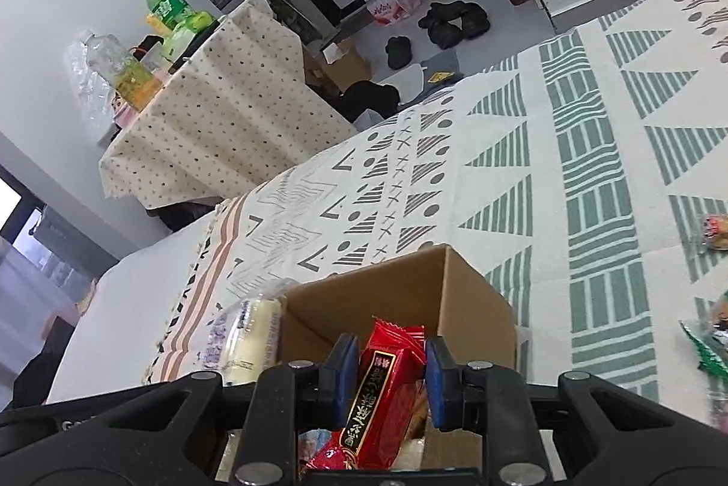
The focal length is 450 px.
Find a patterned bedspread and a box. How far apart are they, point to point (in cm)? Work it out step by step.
Patterned bedspread: pixel (567, 167), depth ≈ 36.0 cm
Box: pixel (351, 67), depth ≈ 199.9 cm
Gap in the image plane ≈ 80.6 cm
Depth gap = 199.9 - 36.0 = 163.9 cm
Distance = √(gap in the image plane² + depth gap²) = √(80.6² + 163.9²) = 182.6 cm
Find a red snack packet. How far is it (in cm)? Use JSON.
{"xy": [394, 357], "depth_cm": 12.7}
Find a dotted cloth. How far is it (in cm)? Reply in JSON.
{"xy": [237, 116], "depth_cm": 85.9}
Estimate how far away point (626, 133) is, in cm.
33.3
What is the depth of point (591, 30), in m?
0.44
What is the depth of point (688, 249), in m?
0.24
